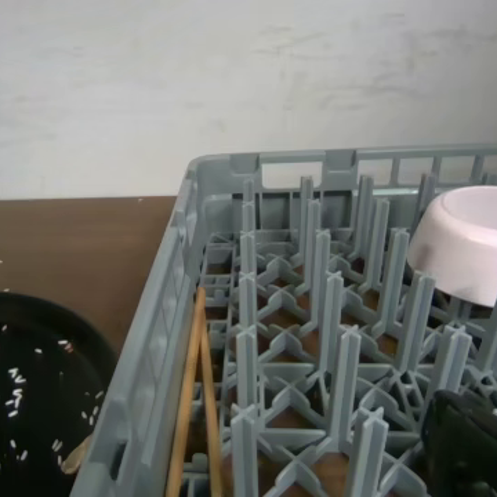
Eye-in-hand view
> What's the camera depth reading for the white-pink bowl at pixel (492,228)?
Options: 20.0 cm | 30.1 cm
30.1 cm
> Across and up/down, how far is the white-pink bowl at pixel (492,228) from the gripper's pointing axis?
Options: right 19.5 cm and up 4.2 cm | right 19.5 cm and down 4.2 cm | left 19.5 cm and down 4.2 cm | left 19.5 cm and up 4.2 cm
right 19.5 cm and down 4.2 cm
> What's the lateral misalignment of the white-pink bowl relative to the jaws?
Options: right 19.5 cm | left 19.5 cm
right 19.5 cm
